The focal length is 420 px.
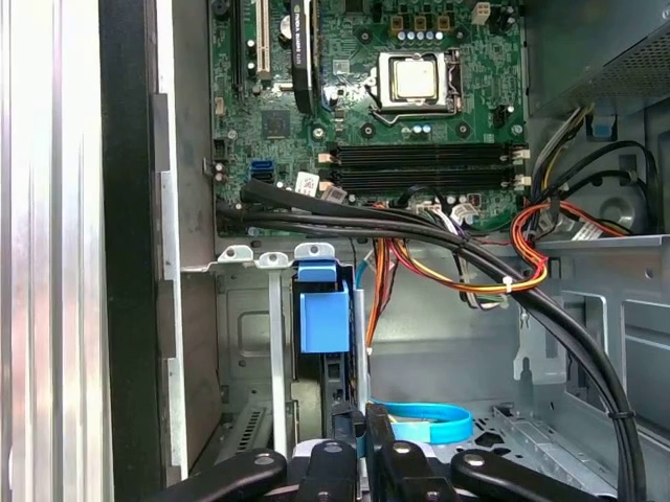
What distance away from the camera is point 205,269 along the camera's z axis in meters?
0.18

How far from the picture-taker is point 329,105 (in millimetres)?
318

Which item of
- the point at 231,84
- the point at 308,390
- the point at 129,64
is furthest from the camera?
the point at 231,84

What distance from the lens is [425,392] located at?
0.34 metres

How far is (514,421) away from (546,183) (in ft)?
0.61

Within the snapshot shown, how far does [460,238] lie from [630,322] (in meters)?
0.14

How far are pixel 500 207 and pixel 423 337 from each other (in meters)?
0.12

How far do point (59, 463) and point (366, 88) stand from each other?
1.275ft

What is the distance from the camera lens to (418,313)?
339 millimetres

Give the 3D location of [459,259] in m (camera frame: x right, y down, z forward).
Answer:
(0.081, 0.002, 0.273)

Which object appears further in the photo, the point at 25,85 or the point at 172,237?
the point at 25,85

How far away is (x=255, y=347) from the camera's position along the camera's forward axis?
331 mm

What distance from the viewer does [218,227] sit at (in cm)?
31.3

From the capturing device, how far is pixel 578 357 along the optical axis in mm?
221

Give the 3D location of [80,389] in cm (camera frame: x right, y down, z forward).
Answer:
(-20.6, 10.8, 33.0)

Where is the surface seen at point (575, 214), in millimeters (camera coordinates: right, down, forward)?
(172, -30, 294)

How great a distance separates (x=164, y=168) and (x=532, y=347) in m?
0.26

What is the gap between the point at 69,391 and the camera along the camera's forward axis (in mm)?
330

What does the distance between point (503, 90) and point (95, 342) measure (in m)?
0.38

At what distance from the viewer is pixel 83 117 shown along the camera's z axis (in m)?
0.33

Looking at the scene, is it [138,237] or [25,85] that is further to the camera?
[25,85]

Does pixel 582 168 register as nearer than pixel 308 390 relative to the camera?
No

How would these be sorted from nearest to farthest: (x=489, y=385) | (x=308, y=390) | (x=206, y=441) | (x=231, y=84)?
(x=308, y=390) < (x=206, y=441) < (x=231, y=84) < (x=489, y=385)
